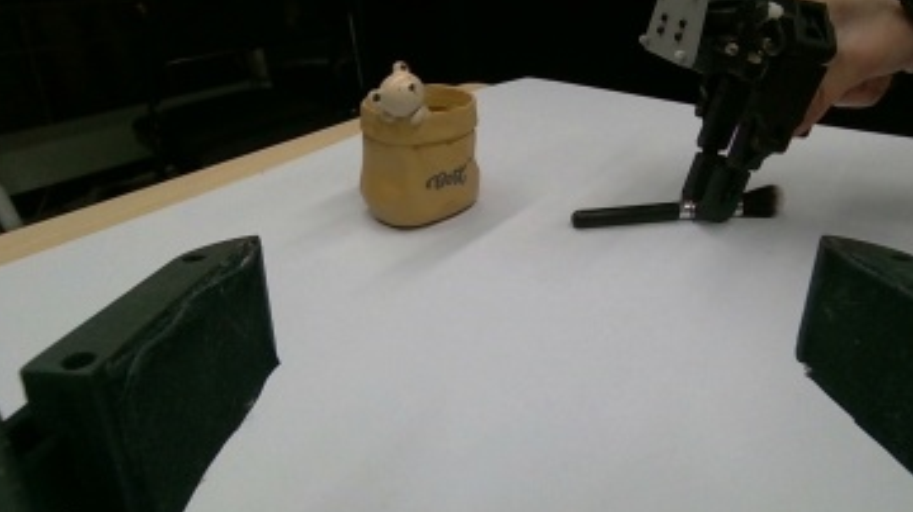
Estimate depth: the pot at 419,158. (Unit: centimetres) 35.2
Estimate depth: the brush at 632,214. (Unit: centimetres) 37.6
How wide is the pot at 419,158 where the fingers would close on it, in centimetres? 7.4
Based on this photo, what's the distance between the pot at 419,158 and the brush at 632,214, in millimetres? 148
